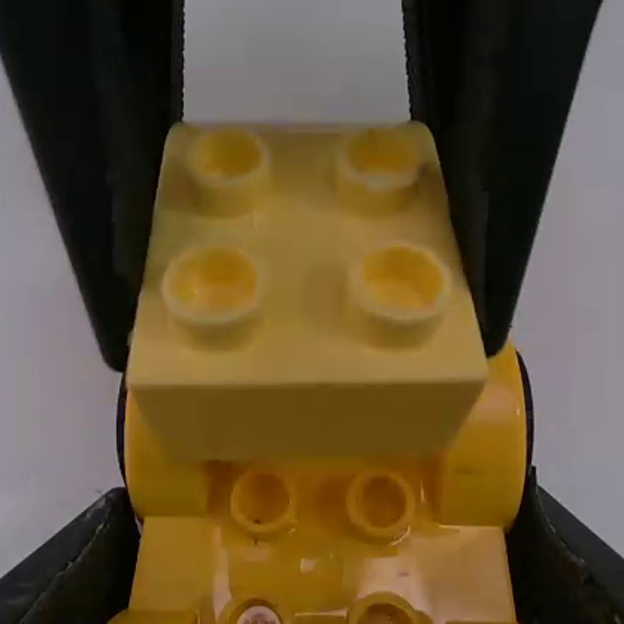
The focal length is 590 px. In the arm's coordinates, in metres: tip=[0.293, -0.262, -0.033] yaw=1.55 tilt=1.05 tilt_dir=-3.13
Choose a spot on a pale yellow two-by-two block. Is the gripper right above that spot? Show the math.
Pale yellow two-by-two block: pixel (306, 276)
Going straight down, the gripper lands at: (308, 524)
Offset right in the picture ≈ 0.003 m
Offset up in the picture ≈ 0.013 m
Picture right, in the arm's axes = (cos(yaw), sin(yaw)) = (cos(1.55), sin(1.55)) = (0.021, 1.000)
Picture up, in the arm's axes = (-sin(yaw), cos(yaw)) = (-1.000, 0.021)
Move = offset right · picture right + offset up · picture up = 0.003 · (0.021, 1.000) + 0.013 · (-1.000, 0.021) = (-0.013, 0.003) m
New position = tip + move = (0.293, -0.262) + (-0.013, 0.003) = (0.280, -0.259) m
Distance to move = √((-0.013)² + 0.003²) = 0.013 m
Lined up (within 0.02 m)? 0.013 < 0.02, so yes
